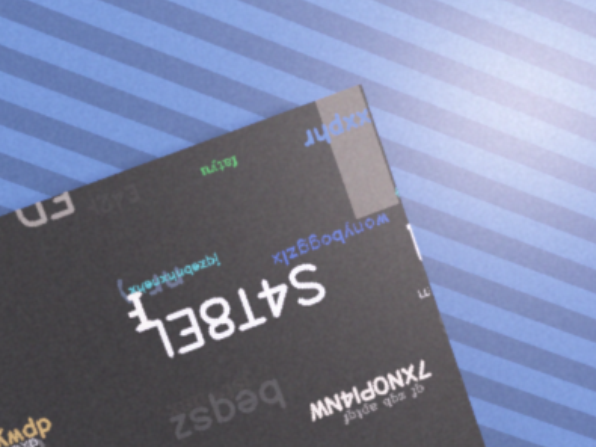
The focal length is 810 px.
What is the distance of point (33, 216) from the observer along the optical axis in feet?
0.635

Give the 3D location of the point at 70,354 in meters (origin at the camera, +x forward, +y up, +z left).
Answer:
(0.196, -0.032, 0.056)

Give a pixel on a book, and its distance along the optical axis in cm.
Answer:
[198, 394], 20.1 cm

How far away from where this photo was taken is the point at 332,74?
0.775ft

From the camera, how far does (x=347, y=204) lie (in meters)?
0.205

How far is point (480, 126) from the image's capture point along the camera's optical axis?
0.798ft

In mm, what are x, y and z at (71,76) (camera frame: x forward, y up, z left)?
(225, 41, 63)

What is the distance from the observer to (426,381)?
0.210 meters

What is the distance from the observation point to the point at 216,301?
20.1 centimetres

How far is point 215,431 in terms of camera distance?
202 mm

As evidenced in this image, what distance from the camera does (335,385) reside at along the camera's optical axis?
0.677 ft
